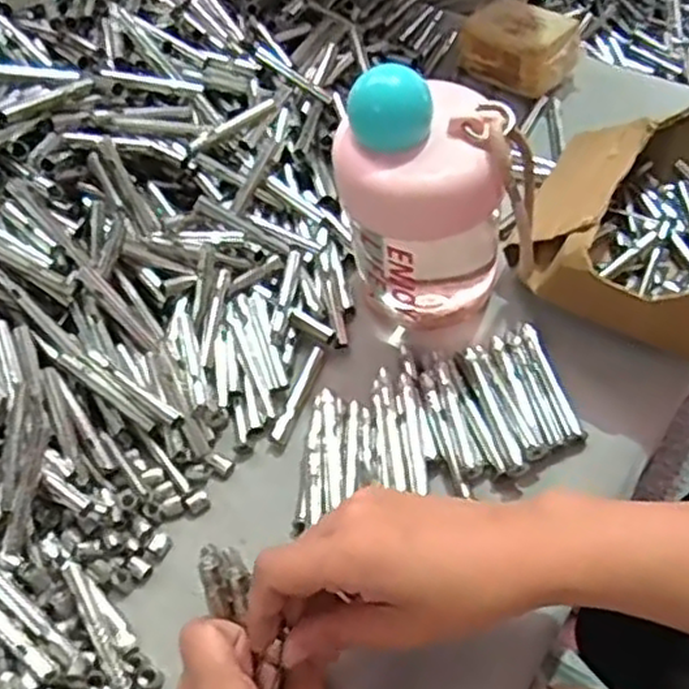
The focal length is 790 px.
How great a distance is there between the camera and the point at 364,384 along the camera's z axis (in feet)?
1.569

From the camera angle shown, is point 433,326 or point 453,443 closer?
point 453,443

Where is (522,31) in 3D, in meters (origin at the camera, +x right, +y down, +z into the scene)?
(0.135, -0.237, 0.591)

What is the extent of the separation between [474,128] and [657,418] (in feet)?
0.645

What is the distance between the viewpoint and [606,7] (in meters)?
0.905

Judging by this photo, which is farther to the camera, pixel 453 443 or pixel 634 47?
pixel 634 47

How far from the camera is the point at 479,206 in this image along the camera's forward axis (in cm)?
40.1

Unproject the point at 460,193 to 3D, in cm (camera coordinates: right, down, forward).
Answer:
(5.8, -7.5, 39.2)

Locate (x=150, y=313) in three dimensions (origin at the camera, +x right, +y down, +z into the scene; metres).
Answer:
(-0.120, -0.020, 0.497)

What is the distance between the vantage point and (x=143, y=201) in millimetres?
517

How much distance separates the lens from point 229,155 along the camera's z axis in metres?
0.542

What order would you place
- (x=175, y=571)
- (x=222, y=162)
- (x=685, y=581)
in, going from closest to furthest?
(x=685, y=581), (x=175, y=571), (x=222, y=162)

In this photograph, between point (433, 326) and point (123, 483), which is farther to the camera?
point (433, 326)

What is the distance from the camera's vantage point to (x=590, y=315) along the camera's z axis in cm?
45.3

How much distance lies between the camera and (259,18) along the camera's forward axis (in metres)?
0.612

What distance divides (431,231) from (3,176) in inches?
10.02

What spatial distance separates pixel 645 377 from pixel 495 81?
27.8 centimetres

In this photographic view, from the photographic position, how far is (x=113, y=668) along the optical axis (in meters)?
0.388

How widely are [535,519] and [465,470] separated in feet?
0.273

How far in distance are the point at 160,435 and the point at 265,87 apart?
26.8 cm

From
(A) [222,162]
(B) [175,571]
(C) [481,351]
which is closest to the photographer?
(B) [175,571]

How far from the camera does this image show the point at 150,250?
495 millimetres

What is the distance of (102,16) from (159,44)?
0.056 metres
